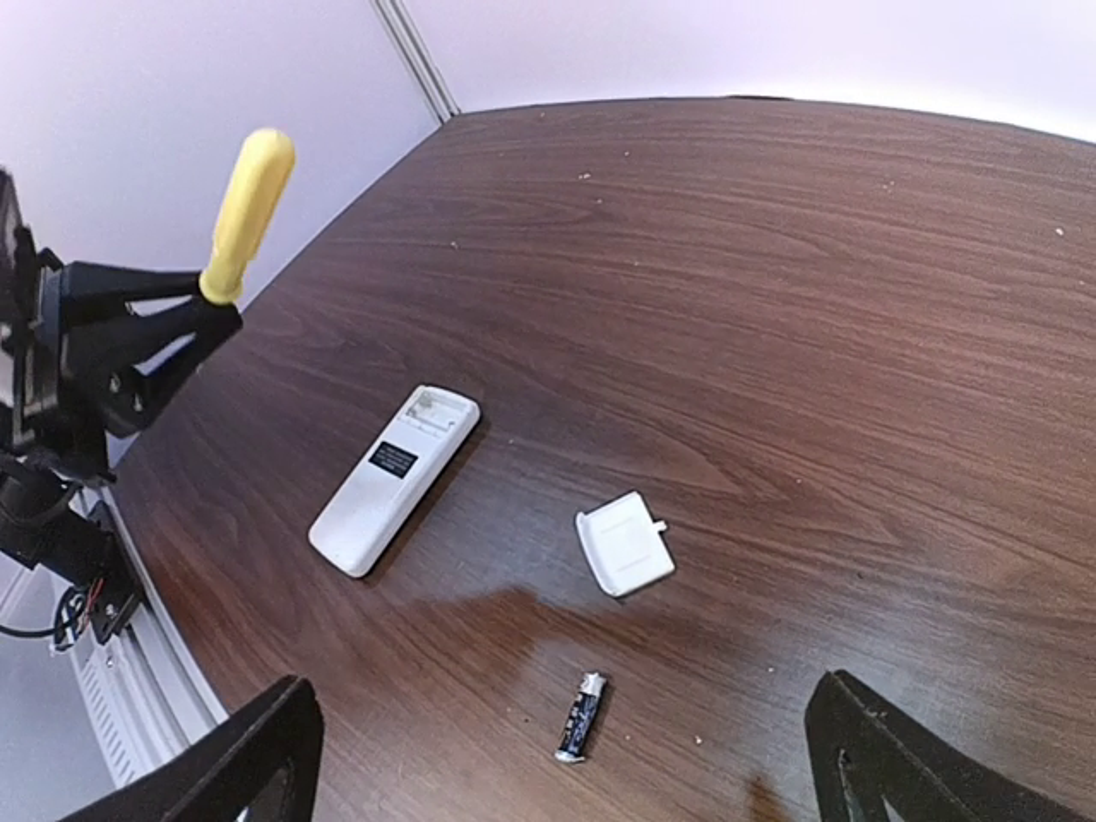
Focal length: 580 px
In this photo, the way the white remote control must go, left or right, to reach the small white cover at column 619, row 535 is right.
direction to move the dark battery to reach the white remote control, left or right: left
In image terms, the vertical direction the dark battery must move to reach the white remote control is up.
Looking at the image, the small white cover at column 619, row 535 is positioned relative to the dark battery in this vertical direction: up.
